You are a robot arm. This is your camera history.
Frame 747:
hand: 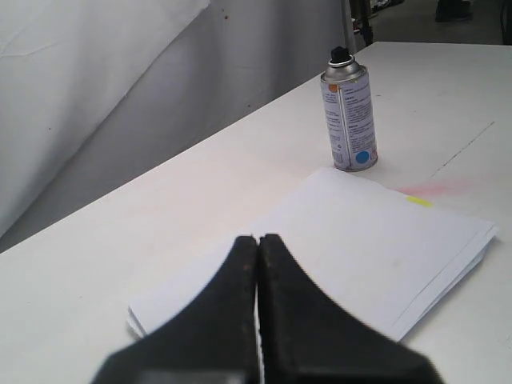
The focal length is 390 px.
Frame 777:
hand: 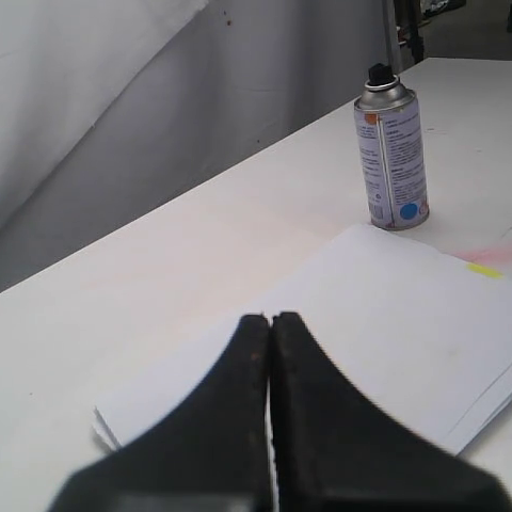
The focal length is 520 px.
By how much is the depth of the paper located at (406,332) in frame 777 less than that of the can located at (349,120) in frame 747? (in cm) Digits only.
8.7
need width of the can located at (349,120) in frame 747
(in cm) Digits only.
5.8
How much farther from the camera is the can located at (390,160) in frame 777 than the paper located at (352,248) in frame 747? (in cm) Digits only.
8.4
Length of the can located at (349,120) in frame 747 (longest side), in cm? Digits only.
16.4
